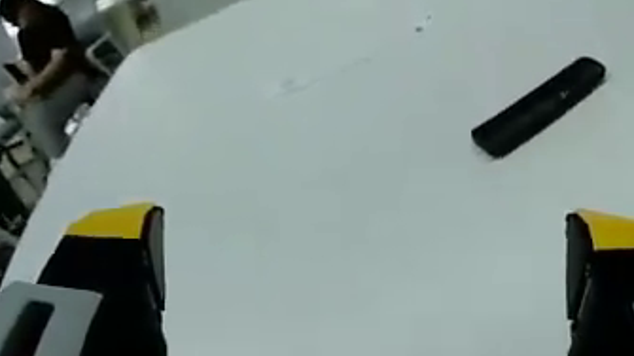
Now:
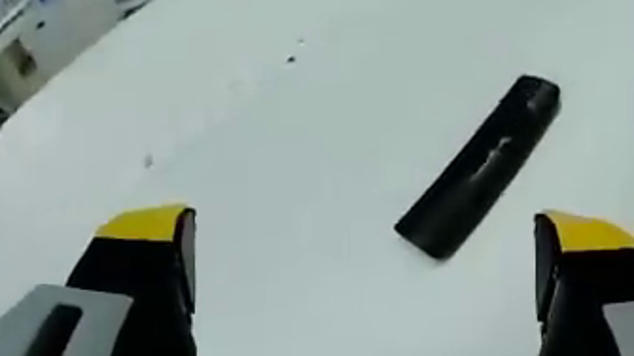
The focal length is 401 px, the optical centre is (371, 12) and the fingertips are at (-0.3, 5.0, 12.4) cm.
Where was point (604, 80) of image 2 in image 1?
out of view
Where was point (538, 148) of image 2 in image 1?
[582, 103]
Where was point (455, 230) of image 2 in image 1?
[513, 141]
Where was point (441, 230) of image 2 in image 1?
[503, 141]
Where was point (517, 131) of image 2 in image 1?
[570, 89]
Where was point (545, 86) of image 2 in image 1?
[597, 66]
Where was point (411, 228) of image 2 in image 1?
[483, 135]
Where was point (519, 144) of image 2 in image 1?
[569, 98]
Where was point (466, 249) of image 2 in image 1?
[517, 154]
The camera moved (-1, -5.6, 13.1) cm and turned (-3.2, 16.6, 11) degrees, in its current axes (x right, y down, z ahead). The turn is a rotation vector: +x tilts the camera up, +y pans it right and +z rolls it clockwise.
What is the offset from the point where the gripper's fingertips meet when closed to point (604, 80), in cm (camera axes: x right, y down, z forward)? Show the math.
In image 1: out of view, so can't triangulate
Depth by eye: about 26.8 cm
Right of the camera: about 17.9 cm
Down from the camera: about 5.2 cm
From the fingertips = (right, down, depth) - fingertips = (17.9, 5.2, 26.8) - (-0.3, 5.0, 12.4) = (18.2, 0.2, 14.4) cm
Would closing now pinch that exact spot? no
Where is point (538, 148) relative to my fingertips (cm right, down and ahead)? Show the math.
In image 1: (582, 103)
Lens distortion: too large to triangulate
Depth by eye: about 24.7 cm
Right of the camera: about 11.4 cm
Down from the camera: about 9.3 cm
From the fingertips = (right, down, depth) - fingertips = (11.4, 9.3, 24.7) - (-0.3, 5.0, 12.4) = (11.7, 4.3, 12.3) cm
Would closing now pinch that exact spot? no
